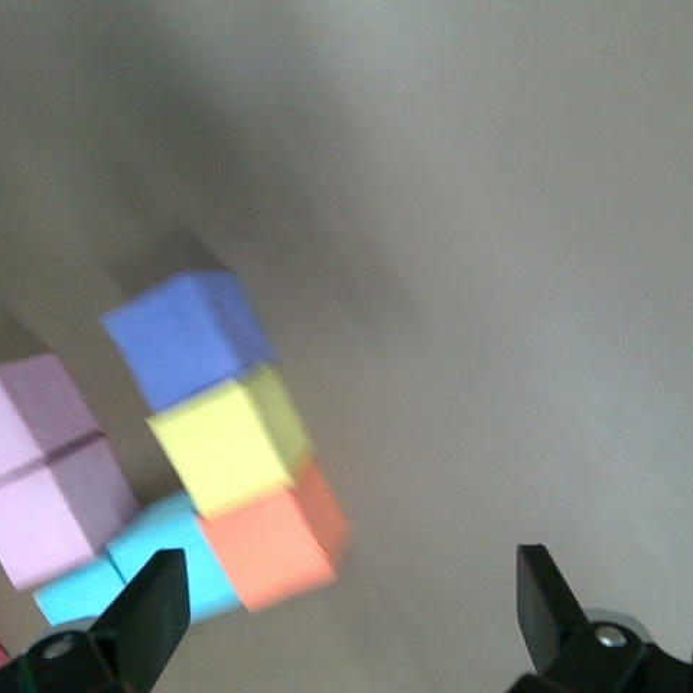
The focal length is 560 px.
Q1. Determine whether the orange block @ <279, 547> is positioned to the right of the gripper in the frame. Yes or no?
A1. no

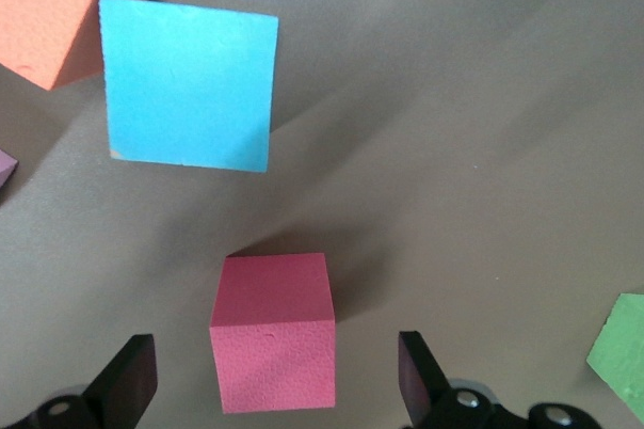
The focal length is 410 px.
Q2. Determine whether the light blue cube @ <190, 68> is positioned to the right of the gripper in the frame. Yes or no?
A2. no

